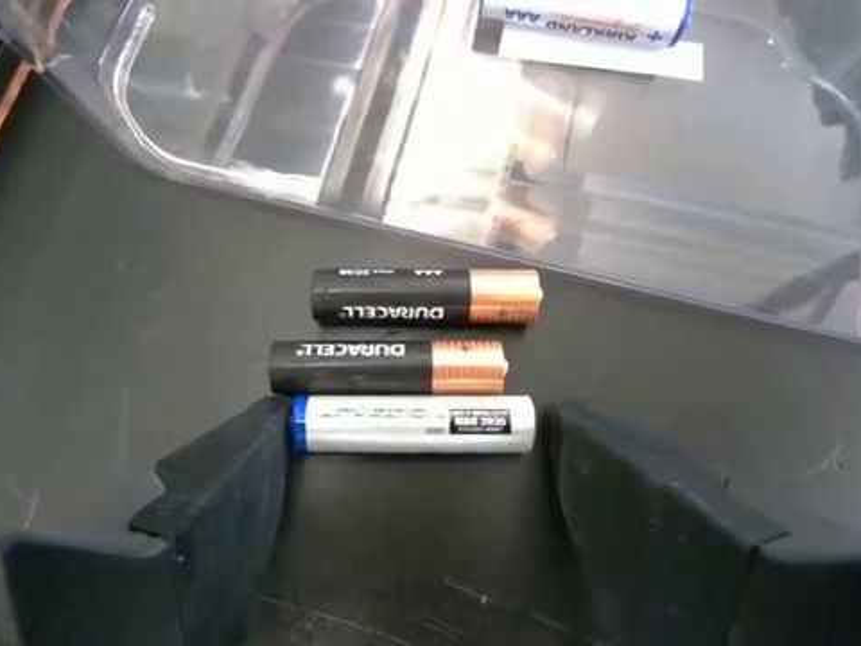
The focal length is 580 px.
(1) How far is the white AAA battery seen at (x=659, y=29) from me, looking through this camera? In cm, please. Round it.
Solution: 12cm.
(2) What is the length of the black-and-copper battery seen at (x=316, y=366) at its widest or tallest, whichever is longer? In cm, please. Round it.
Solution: 4cm.
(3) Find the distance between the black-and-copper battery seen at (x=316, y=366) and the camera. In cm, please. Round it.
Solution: Roughly 10cm from the viewpoint.
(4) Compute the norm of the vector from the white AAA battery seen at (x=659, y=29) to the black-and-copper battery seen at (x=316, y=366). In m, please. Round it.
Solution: Approximately 0.10m.
